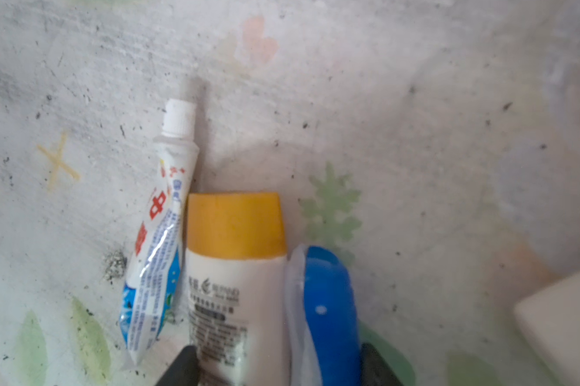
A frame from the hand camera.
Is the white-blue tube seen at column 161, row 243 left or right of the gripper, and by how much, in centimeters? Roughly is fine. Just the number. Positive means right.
-5
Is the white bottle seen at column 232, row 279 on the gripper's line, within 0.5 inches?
No
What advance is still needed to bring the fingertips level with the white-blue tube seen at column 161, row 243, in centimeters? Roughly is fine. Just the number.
3
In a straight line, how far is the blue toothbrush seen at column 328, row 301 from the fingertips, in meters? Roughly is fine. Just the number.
0.03
